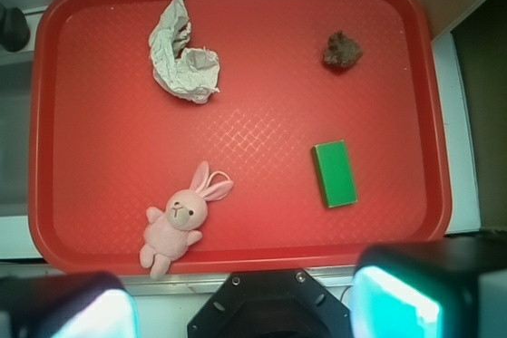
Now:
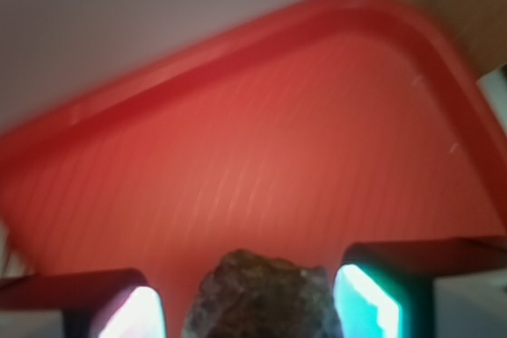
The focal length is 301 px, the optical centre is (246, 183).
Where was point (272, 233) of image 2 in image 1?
[300, 68]
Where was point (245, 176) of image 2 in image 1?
[299, 38]
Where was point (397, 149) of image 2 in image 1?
[378, 58]
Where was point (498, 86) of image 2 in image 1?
[451, 58]
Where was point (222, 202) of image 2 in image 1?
[283, 45]
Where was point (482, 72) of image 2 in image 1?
[435, 35]
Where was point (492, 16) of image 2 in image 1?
[444, 5]
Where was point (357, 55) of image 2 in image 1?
[376, 9]
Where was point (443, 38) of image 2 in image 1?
[421, 14]
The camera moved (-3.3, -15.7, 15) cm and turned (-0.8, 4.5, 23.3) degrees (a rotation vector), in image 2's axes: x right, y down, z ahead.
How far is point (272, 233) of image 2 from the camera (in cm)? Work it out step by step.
Same point in image 1: (300, 68)
Lens distortion: small
Without the rotation = (300, 68) rotated by (0.8, -4.5, -23.3) degrees = (226, 57)
Shift in y = 57 - 233 = -176 px
Pixels from centre = 57 - 183 = -126 px
Depth = (focal length * move down - pixels from centre * move ahead) / shift = (301 * (-15.7) - (-126) * 15) / (-176) = (-4725.7 - (-1890)) / (-176) = -2835.7 / (-176) = 16.1 cm
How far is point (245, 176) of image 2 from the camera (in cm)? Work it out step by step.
Same point in image 1: (299, 38)
Lens distortion: small
Without the rotation = (299, 38) rotated by (0.8, -4.5, -23.3) degrees = (213, 29)
Shift in y = 29 - 176 = -147 px
Pixels from centre = 29 - 183 = -154 px
Depth = (focal length * move down - pixels from centre * move ahead) / shift = (301 * (-15.7) - (-154) * 15) / (-147) = (-4725.7 - (-2310)) / (-147) = -2415.7 / (-147) = 16.4 cm
